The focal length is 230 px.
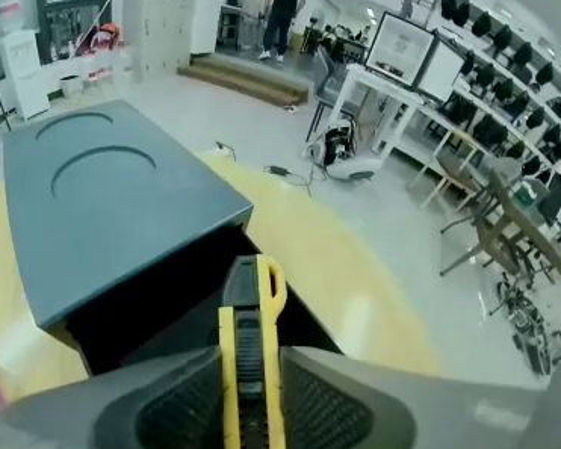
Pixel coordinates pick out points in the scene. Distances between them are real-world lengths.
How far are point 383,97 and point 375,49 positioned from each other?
1.21 m

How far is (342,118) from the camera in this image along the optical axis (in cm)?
182.4

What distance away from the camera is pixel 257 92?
2554mm

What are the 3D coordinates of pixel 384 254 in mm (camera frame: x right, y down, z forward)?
(647, 182, 1375)

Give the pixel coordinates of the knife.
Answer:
[250, 414]

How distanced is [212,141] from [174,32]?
2083 millimetres

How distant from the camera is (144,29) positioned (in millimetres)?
1869

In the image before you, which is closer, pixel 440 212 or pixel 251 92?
pixel 440 212

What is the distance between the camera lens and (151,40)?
6.685 ft

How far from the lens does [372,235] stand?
146.0cm

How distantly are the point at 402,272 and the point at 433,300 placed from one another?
0.26 metres

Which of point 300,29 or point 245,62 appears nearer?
point 245,62

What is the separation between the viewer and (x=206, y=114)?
198.1 centimetres

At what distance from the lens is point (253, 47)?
3.75 m

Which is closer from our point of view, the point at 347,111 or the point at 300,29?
the point at 347,111

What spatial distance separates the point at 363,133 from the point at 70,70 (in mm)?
3454

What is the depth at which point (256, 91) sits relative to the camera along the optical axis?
8.358 feet

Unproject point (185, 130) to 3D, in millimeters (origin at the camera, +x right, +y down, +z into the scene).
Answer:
(-759, -782, 1686)
